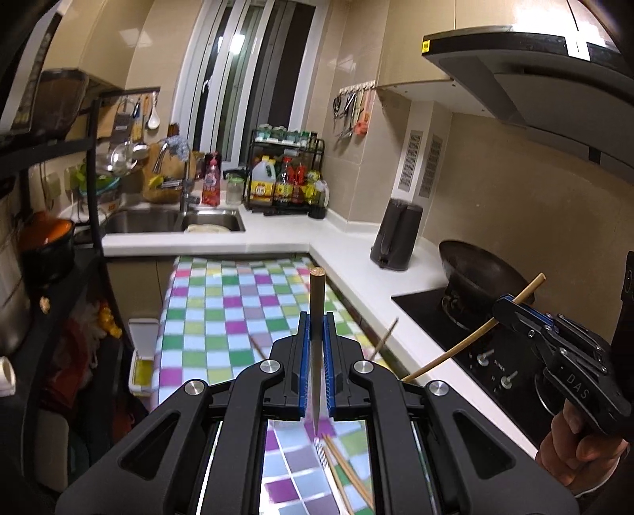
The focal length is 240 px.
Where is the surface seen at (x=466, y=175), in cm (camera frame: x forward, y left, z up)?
(88.2, -65.5, 36.2)

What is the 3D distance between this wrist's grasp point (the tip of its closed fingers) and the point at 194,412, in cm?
8.5

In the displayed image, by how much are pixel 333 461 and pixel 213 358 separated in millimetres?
305

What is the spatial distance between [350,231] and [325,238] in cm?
17.6

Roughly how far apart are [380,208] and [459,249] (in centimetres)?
49.8

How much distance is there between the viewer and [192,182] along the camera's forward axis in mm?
1080

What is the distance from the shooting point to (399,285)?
769mm

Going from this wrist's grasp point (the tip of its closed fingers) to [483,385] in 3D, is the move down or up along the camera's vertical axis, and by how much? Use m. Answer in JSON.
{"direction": "down", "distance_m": 0.245}

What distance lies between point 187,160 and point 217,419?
114.2 centimetres

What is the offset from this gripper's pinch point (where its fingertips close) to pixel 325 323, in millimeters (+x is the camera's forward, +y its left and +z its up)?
(-16, -4, 3)

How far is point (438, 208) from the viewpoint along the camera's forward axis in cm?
105.6

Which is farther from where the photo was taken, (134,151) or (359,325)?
(134,151)

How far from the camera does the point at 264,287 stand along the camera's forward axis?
702 mm

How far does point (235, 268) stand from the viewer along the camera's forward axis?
2.458 ft

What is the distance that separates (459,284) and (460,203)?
22.00 inches

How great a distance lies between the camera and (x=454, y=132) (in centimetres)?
89.9

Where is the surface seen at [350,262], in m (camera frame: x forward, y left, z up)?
(0.859, -0.114, -0.018)

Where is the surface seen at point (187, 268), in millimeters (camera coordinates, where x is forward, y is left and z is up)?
(698, 414, -35)

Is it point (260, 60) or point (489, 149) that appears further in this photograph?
point (260, 60)

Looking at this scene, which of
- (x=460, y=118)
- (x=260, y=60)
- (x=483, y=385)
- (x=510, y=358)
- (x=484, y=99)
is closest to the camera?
(x=483, y=385)

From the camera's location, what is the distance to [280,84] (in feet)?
3.832

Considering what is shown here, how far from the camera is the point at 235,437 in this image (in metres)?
0.047

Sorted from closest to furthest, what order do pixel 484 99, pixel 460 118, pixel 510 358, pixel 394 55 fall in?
1. pixel 510 358
2. pixel 484 99
3. pixel 394 55
4. pixel 460 118

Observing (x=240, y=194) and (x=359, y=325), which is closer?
(x=359, y=325)

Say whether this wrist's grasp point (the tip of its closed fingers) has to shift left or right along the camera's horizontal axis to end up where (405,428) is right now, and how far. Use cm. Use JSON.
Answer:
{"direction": "right", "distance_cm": 2.4}

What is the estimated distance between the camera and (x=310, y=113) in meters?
1.260

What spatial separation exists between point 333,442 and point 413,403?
14.49 inches
